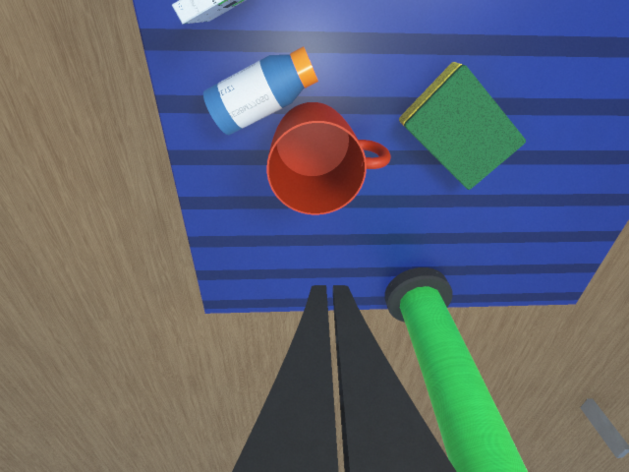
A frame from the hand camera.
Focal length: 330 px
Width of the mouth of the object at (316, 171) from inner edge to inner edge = 8 centimetres
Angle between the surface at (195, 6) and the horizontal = 0°
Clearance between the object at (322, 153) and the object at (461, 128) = 3 centimetres
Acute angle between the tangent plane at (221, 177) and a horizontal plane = 0°
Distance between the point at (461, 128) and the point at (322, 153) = 14 centimetres
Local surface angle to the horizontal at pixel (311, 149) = 0°
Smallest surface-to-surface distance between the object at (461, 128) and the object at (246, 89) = 9 centimetres
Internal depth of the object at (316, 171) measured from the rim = 7 centimetres
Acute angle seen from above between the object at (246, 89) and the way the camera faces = 70°
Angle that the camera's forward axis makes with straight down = 34°
